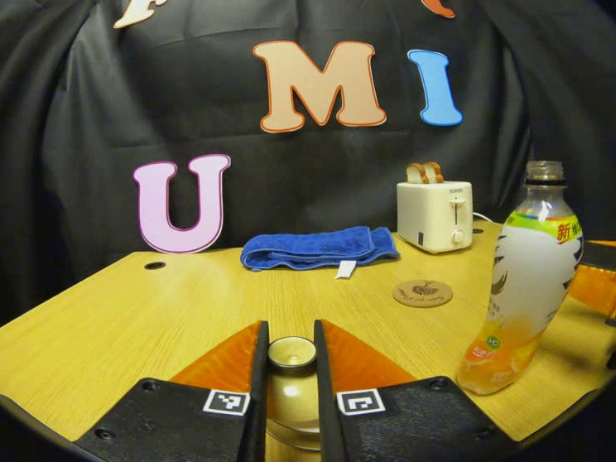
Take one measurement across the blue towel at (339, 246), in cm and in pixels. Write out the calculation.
True size ≈ 32.8 cm
Opposite edges: (240, 255), (393, 242)
Size in pixels = √((393 − 240)² + (255 − 242)²) = 154 px
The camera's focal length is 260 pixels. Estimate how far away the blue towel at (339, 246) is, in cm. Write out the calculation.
Distance = focal length × true size / size in pixels = 260 × 32.8 / 154 = 55.4 cm
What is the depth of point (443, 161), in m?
0.647
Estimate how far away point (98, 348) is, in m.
0.197
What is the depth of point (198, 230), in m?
0.673
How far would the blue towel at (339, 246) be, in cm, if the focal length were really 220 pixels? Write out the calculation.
Distance = focal length × true size / size in pixels = 220 × 32.8 / 154 = 46.9 cm
